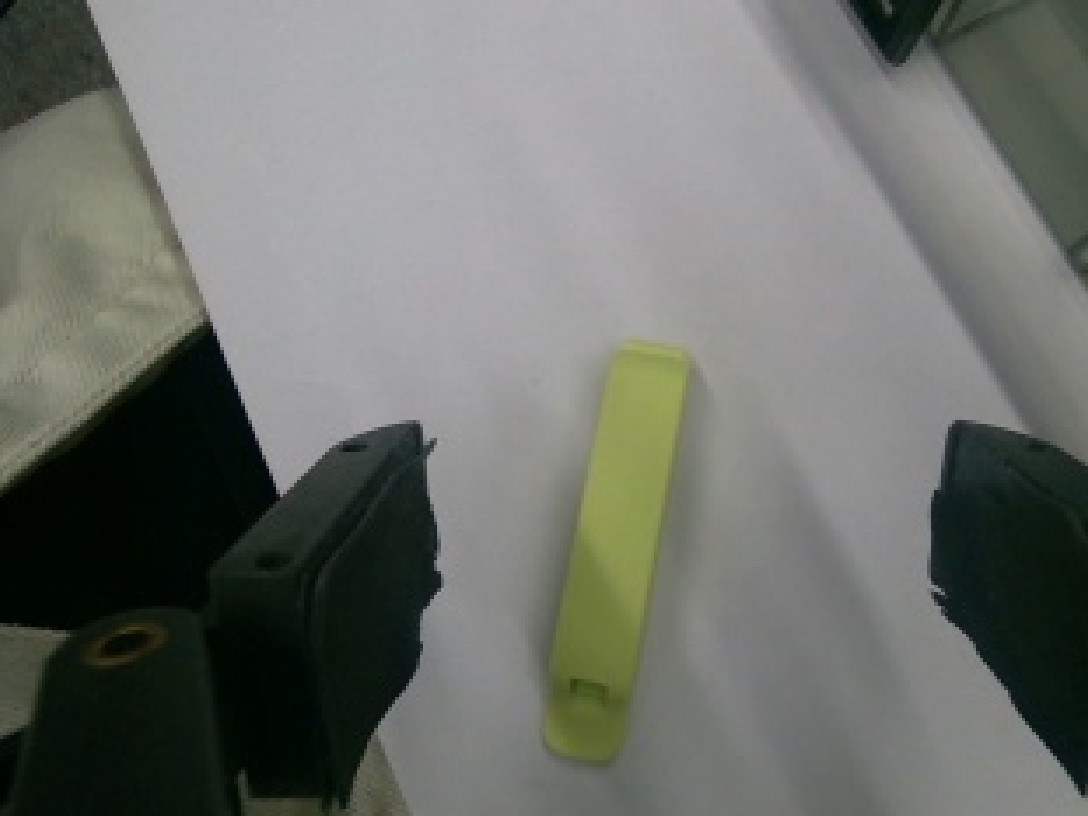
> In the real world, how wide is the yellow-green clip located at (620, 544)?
13 mm
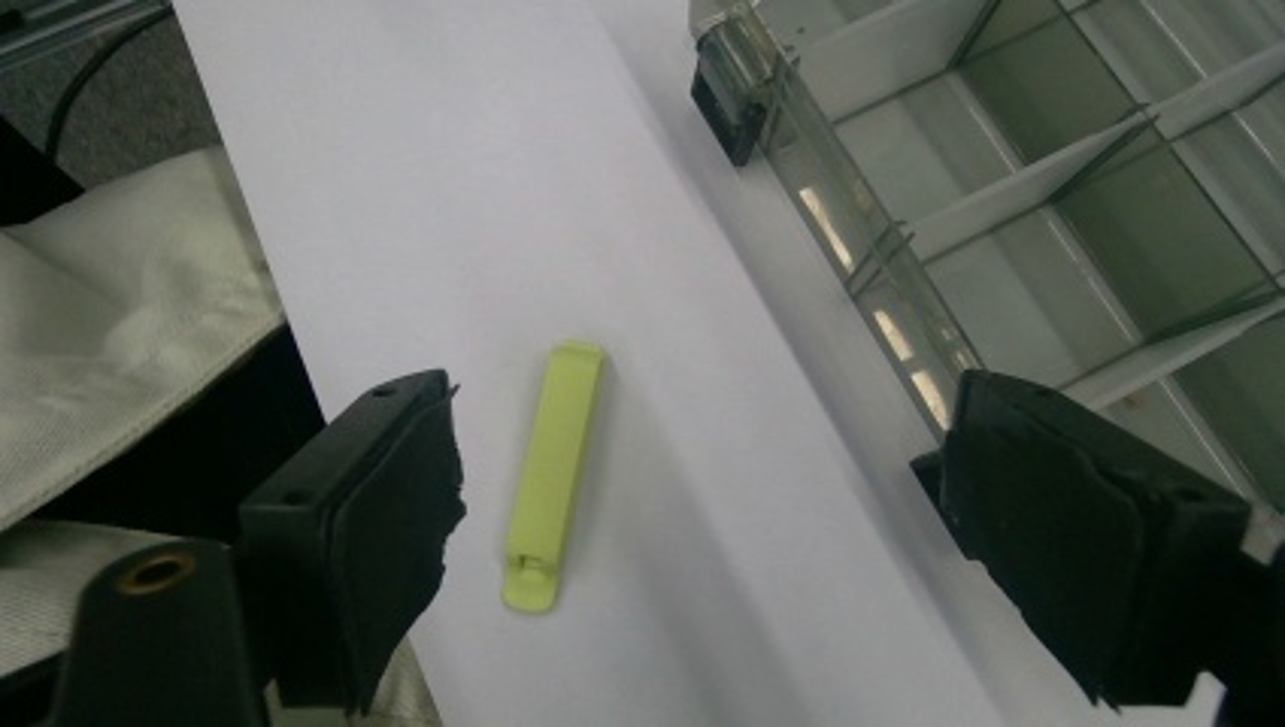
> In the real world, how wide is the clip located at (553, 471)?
13 mm
